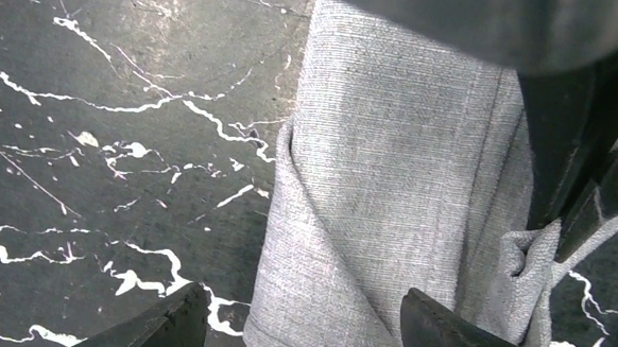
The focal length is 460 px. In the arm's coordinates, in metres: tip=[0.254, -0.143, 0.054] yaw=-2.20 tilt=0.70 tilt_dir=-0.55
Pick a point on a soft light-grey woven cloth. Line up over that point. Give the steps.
Soft light-grey woven cloth: pixel (396, 173)
Spot straight below the gripper: (302, 286)
Gap right in the image ≈ 0.033 m
Gap up in the image ≈ 0.038 m
Image right, in the arm's axes = (cos(yaw), sin(yaw)) = (cos(-2.20), sin(-2.20)) = (-0.589, -0.808)
Image up, in the arm's axes = (-sin(yaw), cos(yaw)) = (0.808, -0.589)
Move = gap right × image right + gap up × image up = 0.033 × (-0.589, -0.808) + 0.038 × (0.808, -0.589) = (0.011, -0.049) m
Goal = tip + move = (0.254, -0.143) + (0.011, -0.049) = (0.265, -0.192) m
Length of the move = √(0.011² + (-0.049)²) = 0.050 m
Lined up to begin with (within 0.02 m)? 0.050 ≥ 0.02, so no
